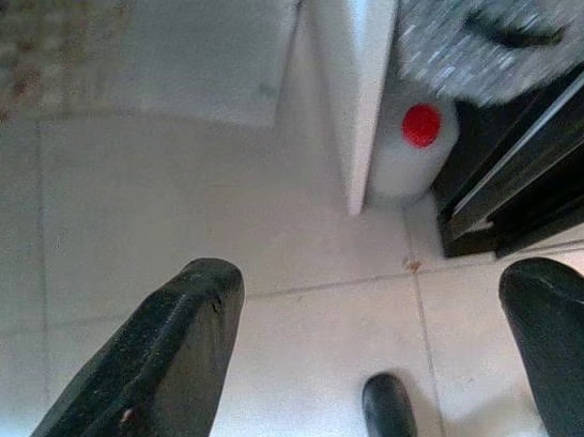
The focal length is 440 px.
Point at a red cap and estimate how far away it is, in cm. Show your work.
Location: (419, 125)
Opposite edges: (421, 104), (421, 147)
Size in pixels = 147 - 104 = 43 px
Actual size ≈ 4.6 cm
Distance from the camera = focal length × actual size / size in pixels = 440 × 4.6 / 43 = 47.1 cm
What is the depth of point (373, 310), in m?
0.670
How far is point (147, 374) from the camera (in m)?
0.061
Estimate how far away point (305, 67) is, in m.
0.746
